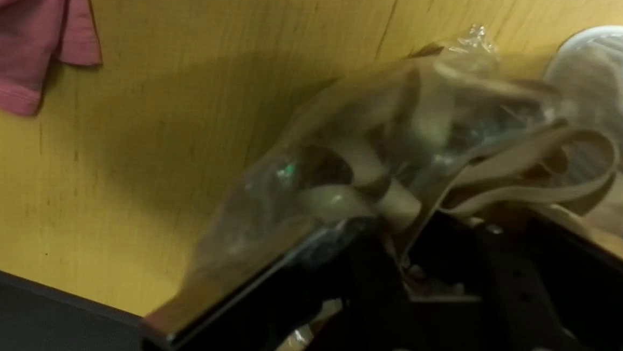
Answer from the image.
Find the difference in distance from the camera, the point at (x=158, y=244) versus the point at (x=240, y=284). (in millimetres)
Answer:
~257 millimeters
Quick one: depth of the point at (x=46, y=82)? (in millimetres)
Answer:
~299 millimeters
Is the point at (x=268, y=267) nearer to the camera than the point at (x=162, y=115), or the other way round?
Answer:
the point at (x=268, y=267)
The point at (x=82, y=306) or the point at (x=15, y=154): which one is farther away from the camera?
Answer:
the point at (x=82, y=306)
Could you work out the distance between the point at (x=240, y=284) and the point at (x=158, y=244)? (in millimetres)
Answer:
~286 millimeters
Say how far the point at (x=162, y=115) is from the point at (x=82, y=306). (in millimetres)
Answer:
~246 millimeters
